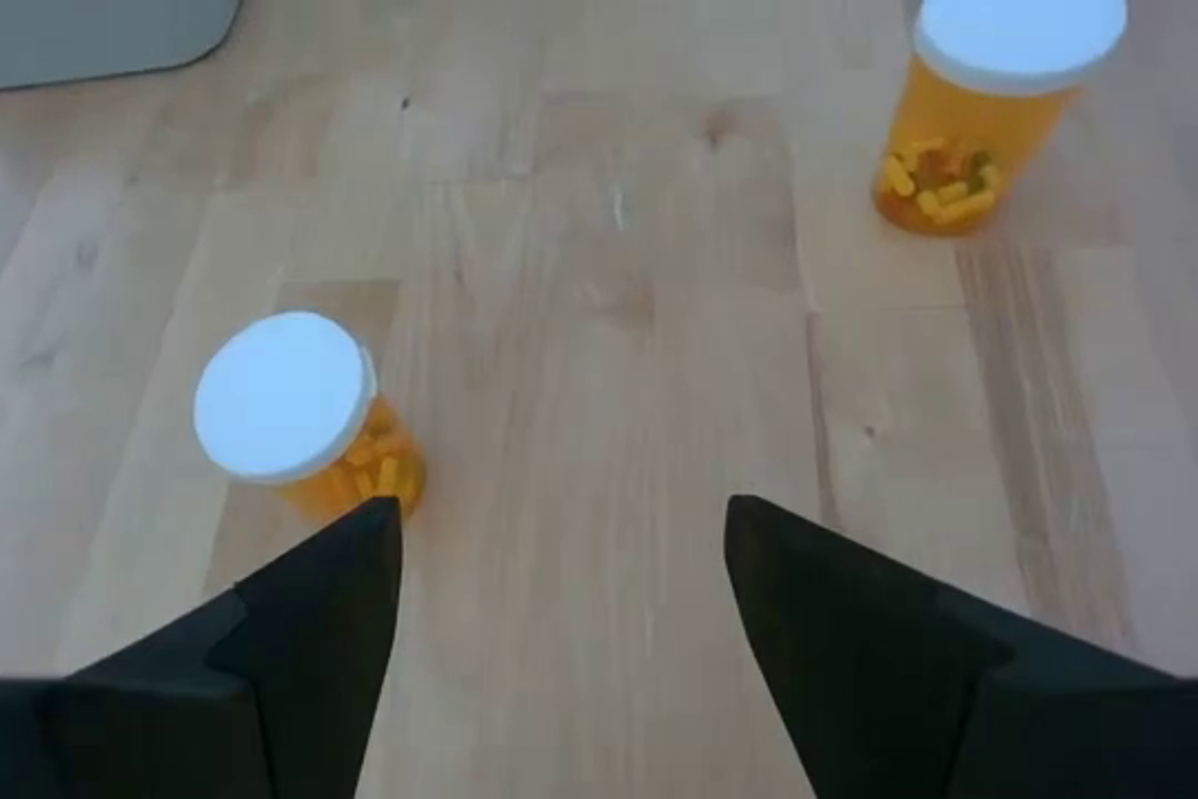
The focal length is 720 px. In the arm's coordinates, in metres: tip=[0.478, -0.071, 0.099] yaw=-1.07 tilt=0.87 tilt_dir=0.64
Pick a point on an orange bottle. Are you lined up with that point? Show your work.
Orange bottle: pixel (302, 418)
Where the gripper would land if it went straight down: (605, 653)
Offset right in the image ≈ -0.065 m
Offset up in the image ≈ 0.044 m
Image right, in the arm's axes = (cos(yaw), sin(yaw)) = (cos(-1.07), sin(-1.07)) = (0.480, -0.877)
Image up, in the arm's axes = (-sin(yaw), cos(yaw)) = (0.877, 0.480)
Move = offset right * image right + offset up * image up = -0.065 * (0.480, -0.877) + 0.044 * (0.877, 0.480) = (0.007, 0.078) m
Target = tip + move = (0.478, -0.071) + (0.007, 0.078) = (0.485, 0.007) m
Distance to move = sqrt(0.007^2 + 0.078^2) = 0.078 m
Lined up (within 0.02 m)? 0.078 >= 0.02, so no
